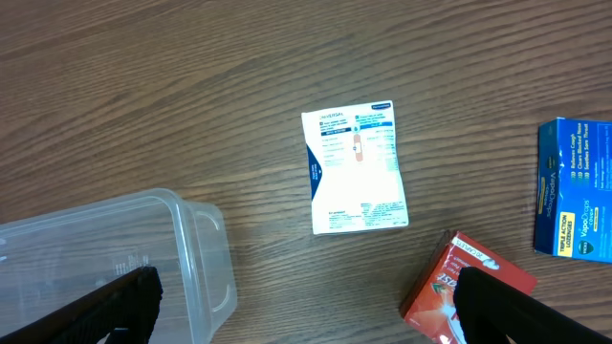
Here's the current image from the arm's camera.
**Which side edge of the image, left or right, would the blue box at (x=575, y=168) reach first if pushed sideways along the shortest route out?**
right

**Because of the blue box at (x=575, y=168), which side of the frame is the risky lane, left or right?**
right

